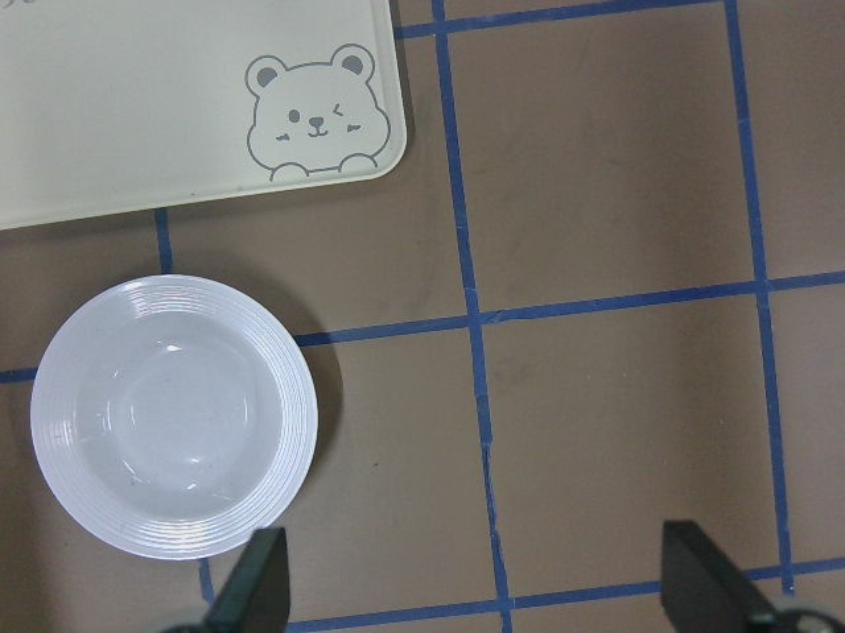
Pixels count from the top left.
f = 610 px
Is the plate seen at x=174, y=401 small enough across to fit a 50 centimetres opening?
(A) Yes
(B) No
(A)
